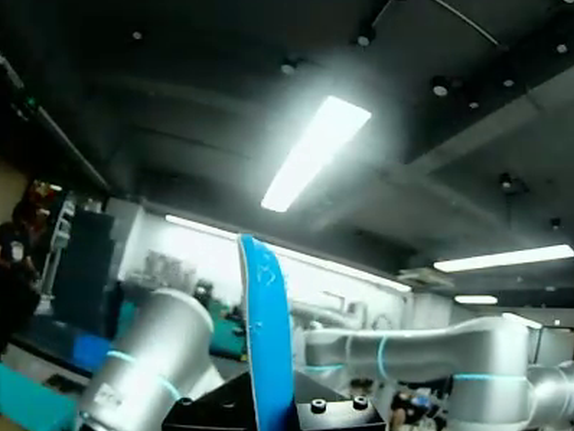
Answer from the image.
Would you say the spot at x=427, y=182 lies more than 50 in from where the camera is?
Yes
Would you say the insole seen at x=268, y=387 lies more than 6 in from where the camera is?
No
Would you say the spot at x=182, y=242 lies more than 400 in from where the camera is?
No
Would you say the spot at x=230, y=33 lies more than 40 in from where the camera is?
Yes
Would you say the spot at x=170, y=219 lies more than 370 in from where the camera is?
No
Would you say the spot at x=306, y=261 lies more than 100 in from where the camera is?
Yes
